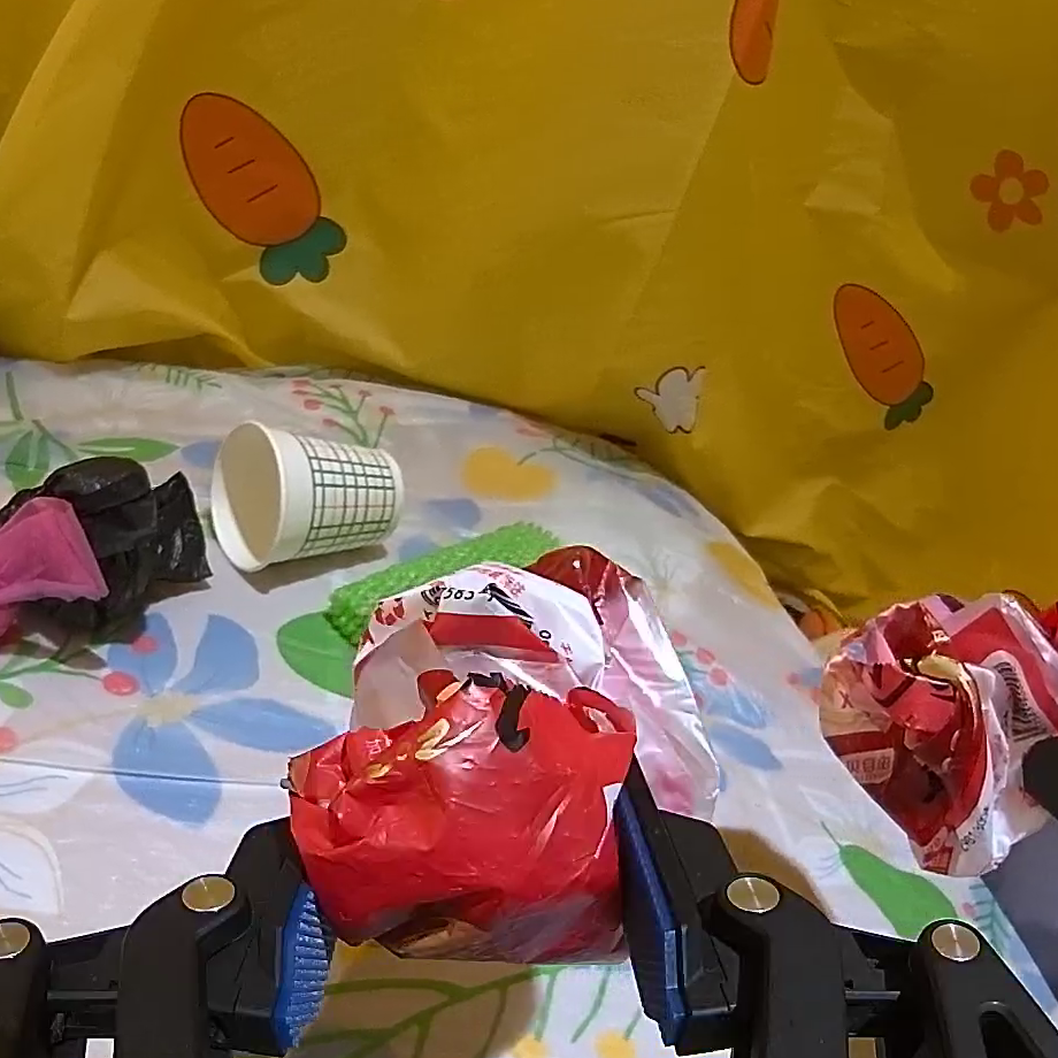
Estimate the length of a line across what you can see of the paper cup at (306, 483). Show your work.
Actual size ≈ 5.5 cm
Edge pixels: (306, 436), (306, 558)
Size in pixels = 558 − 436 = 122 px
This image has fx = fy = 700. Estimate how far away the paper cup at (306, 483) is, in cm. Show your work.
Distance from the camera = focal length × actual size / size in pixels = 700 × 5.5 / 122 = 31.6 cm
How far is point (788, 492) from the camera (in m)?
0.63
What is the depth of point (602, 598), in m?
0.14
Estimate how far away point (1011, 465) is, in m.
0.56
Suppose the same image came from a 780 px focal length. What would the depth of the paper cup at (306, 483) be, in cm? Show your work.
Distance from the camera = focal length × actual size / size in pixels = 780 × 5.5 / 122 = 35.2 cm
